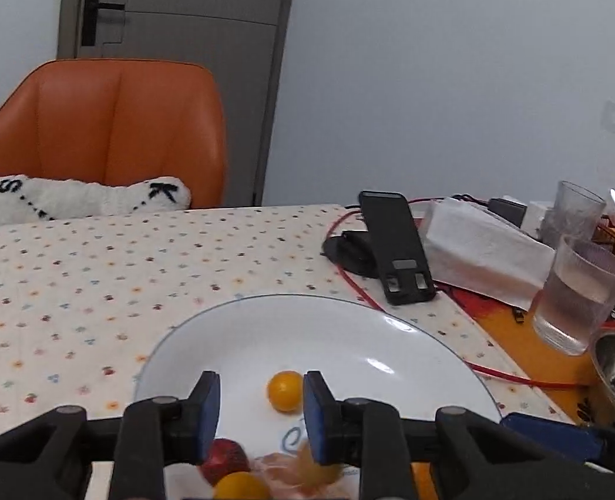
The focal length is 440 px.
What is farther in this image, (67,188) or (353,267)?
(67,188)

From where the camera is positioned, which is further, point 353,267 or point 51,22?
point 51,22

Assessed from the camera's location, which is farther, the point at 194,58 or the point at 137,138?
the point at 194,58

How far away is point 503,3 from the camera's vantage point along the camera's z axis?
80.9 cm

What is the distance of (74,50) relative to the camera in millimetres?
1280

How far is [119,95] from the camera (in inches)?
28.18

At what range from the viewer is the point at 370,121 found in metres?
1.279

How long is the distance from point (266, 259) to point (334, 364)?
0.522ft

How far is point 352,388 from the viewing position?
274 mm

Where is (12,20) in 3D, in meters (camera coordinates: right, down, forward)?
(-0.996, -0.831, 1.113)

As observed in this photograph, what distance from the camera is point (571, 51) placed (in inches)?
27.47

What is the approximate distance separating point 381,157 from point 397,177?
0.092 meters

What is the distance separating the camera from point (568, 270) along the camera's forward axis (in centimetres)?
36.4

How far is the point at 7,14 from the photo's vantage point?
43.00 inches

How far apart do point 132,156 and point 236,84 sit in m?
1.061

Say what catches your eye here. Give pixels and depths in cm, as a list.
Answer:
- white fluffy cushion [63,197]: 62.6 cm
- cream cloth [34,285]: 31.7 cm
- padded leather chair [104,132]: 72.2 cm

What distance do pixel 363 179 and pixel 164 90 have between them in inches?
29.66

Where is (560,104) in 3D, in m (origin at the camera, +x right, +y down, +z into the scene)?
(0.518, -0.300, 0.745)
